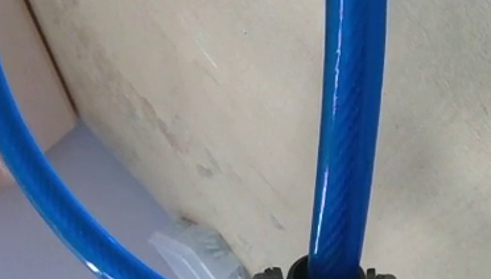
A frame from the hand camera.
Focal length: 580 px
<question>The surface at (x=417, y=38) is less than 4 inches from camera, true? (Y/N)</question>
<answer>N.</answer>
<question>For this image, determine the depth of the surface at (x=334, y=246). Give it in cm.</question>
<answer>12.7 centimeters.</answer>
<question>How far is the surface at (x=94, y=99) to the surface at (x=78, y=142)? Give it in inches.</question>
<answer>6.8 inches.</answer>
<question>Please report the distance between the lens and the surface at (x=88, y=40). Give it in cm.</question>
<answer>51.5 centimeters.</answer>
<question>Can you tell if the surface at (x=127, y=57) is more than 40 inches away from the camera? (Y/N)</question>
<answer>N.</answer>
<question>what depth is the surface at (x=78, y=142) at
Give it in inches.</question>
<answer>32.3 inches.</answer>
